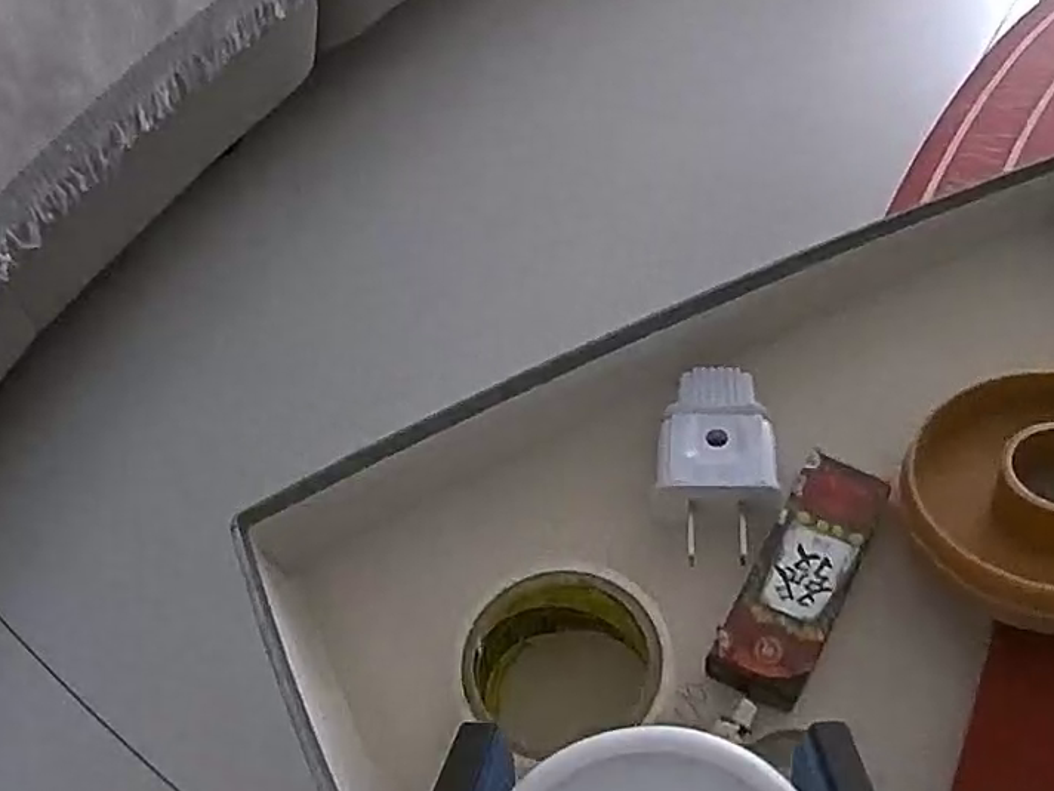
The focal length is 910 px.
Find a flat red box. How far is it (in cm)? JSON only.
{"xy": [1036, 732], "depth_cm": 20.0}
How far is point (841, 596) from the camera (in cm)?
21.5
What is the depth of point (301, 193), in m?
0.903
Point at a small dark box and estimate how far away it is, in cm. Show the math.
Pixel: (800, 584)
Edges: (759, 561), (843, 601)
Span in the image = √((843 − 759)² + (601 − 561)²) = 93 px
Physical span ≈ 2.3 cm
Distance from the camera = focal length × physical span ÷ span in the image = 910 × 2.3 ÷ 93 = 22.5 cm
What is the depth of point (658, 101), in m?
0.970
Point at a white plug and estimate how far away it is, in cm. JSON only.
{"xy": [715, 459], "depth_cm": 22.6}
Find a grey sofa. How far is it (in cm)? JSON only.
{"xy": [6, 74], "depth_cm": 46.4}
